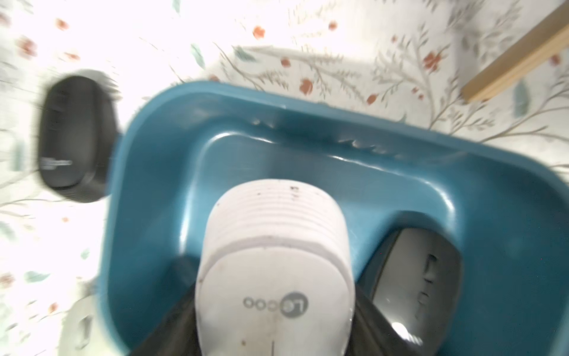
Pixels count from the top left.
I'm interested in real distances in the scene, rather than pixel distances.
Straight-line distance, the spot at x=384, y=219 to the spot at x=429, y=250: 0.033 meters.
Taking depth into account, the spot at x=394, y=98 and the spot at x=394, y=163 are 0.048 meters apart.
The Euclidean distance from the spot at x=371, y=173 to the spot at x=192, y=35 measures 0.182 meters.
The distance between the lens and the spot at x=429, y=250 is 0.142 meters.
